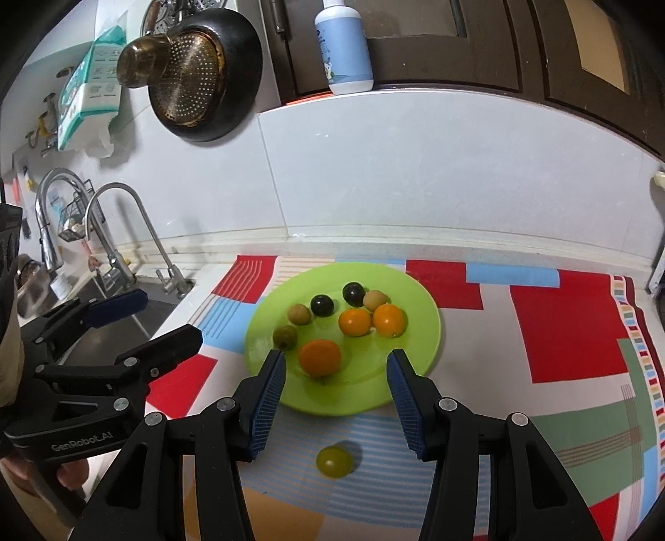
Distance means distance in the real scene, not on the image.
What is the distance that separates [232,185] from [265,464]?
38.8 cm

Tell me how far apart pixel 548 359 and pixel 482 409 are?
10.6cm

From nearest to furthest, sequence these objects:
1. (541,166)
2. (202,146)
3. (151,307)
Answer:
(541,166)
(202,146)
(151,307)

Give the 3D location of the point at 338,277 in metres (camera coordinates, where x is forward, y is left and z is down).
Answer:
(0.348, -0.002, -0.012)

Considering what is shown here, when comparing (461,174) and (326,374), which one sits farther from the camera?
(461,174)

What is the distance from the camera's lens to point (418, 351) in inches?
9.32

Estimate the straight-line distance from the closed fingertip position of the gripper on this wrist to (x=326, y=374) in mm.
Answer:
110

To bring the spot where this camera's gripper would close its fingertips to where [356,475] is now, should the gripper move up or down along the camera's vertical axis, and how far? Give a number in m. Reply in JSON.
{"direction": "down", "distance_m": 0.117}

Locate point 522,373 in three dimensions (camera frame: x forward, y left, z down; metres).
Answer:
(0.202, -0.192, 0.090)

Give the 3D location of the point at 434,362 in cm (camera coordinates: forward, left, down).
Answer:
(23.9, -10.0, 7.8)

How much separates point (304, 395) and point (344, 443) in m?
0.058

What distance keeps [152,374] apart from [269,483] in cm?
15.0

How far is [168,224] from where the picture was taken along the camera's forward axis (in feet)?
1.547

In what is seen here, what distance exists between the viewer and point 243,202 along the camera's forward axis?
387 mm

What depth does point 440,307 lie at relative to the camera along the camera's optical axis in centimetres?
29.5

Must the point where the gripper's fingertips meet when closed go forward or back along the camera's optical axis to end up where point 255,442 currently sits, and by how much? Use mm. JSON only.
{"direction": "back", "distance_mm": 64}

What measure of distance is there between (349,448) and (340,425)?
25 millimetres

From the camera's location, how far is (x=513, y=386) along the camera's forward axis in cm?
19.5

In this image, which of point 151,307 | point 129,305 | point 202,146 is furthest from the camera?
point 151,307

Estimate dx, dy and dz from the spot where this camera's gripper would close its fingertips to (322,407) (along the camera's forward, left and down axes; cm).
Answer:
(7.7, 1.3, 6.9)

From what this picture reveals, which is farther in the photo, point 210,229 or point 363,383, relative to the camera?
point 210,229

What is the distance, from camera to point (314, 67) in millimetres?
273

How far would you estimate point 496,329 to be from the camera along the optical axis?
252 mm

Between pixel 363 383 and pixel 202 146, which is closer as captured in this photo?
pixel 363 383

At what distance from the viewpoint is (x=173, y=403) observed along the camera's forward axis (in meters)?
0.235

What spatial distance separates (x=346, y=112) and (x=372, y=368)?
292 millimetres

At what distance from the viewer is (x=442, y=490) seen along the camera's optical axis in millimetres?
42
